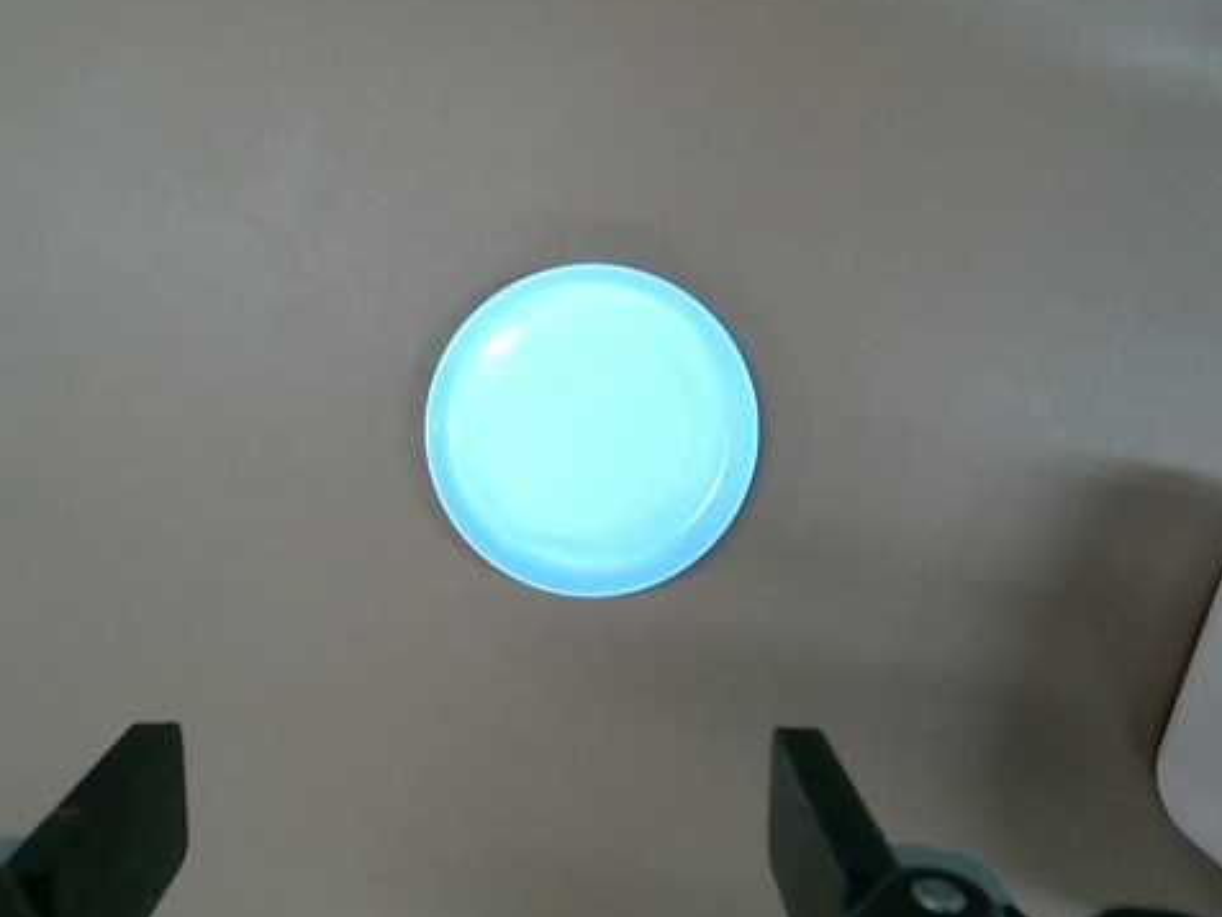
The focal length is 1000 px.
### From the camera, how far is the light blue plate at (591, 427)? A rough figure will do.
Looks like 57 centimeters.

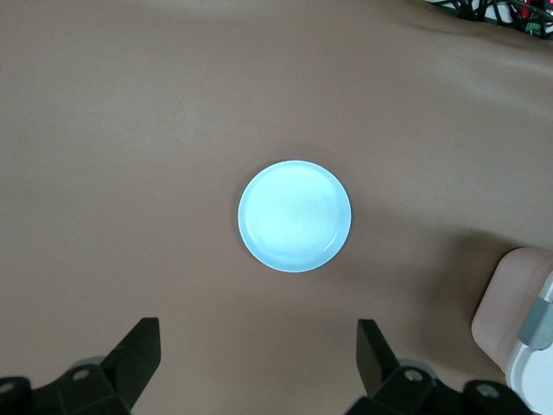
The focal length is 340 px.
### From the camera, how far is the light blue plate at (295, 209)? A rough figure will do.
Looks like 57 centimeters.

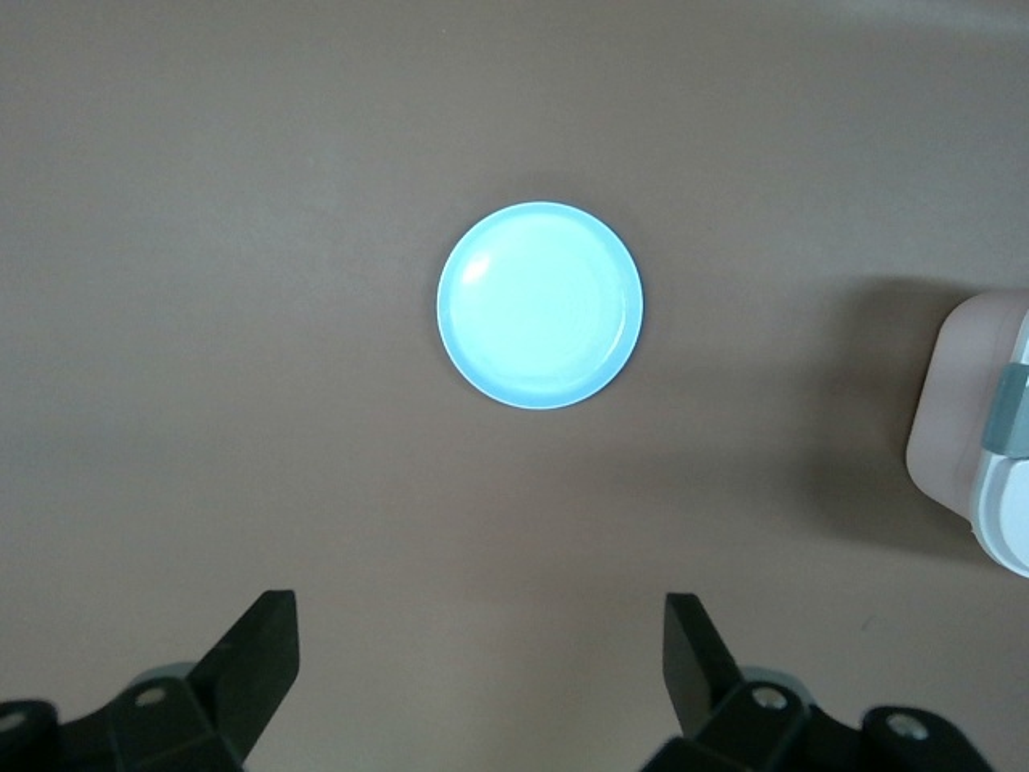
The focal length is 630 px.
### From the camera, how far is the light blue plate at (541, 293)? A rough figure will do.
Looks like 58 centimeters.

